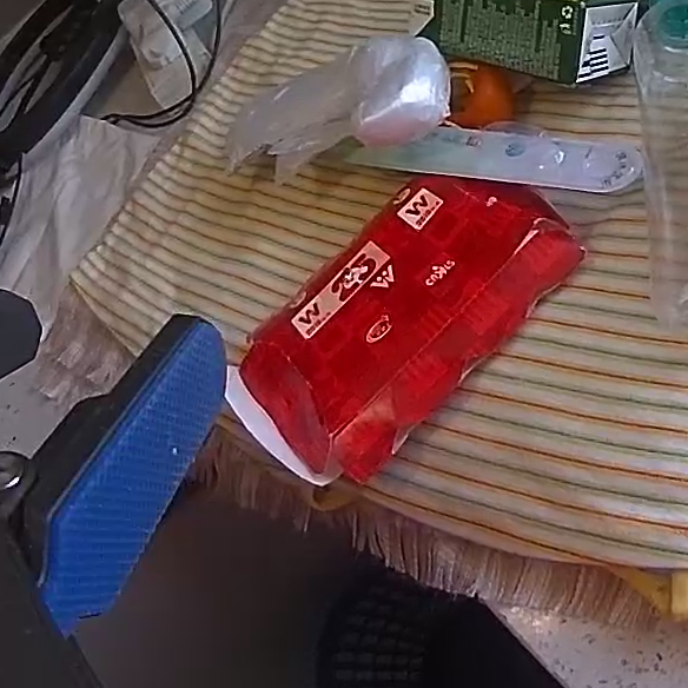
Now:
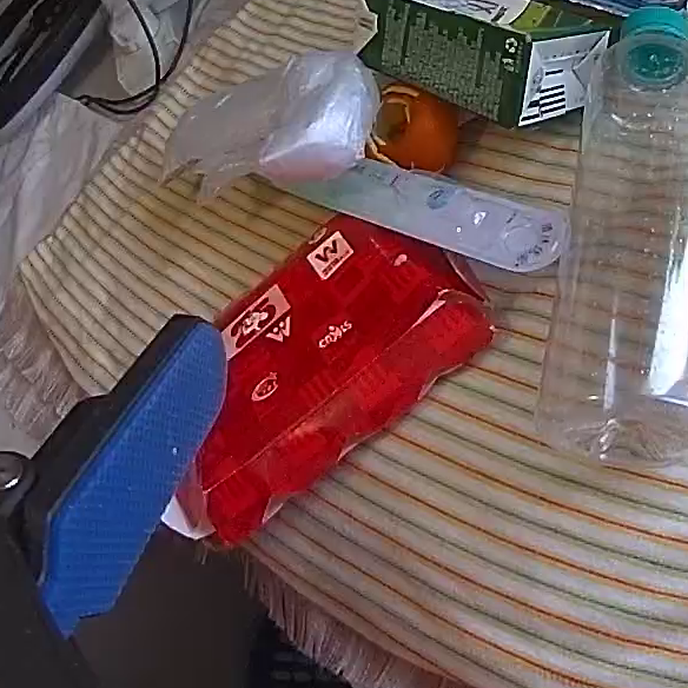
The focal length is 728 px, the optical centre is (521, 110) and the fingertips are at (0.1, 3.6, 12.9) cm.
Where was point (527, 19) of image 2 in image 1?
out of view
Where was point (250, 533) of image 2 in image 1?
[379, 466]
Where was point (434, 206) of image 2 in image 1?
[513, 154]
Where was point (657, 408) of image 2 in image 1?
out of view
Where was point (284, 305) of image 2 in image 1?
[383, 257]
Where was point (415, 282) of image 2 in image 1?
[509, 217]
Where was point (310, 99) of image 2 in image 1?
[392, 71]
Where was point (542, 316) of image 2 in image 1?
[623, 235]
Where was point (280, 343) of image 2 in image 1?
[386, 289]
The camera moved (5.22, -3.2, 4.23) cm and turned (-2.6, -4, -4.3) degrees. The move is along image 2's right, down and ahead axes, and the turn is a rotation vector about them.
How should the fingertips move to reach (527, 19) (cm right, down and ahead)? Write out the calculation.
In image 1: out of view, so can't triangulate
Depth by eye ≈ 31.2 cm
Right of the camera = (x - centre x) * depth / focal length = (527 - 521) * 31.2 / 728 = 0.3 cm
Down from the camera = (y - centre y) * depth / focal length = (19 - 110) * 31.2 / 728 = -3.9 cm
From the fingertips = (right, down, depth) - fingertips = (0.3, -3.9, 31.2) - (0.1, 3.6, 12.9) = (0.2, -7.5, 18.3) cm
Would the fingertips close on that exact spot? no
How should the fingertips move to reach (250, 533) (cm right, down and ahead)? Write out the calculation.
In image 1: (379, 466)
Lens distortion: too large to triangulate
Depth by eye ≈ 21.9 cm
Right of the camera ≈ -9.9 cm
Down from the camera ≈ 15.4 cm
From the fingertips = (right, down, depth) - fingertips = (-9.9, 15.4, 21.9) - (0.1, 3.6, 12.9) = (-10.0, 11.8, 9.0) cm
Would the fingertips close on that exact spot? no
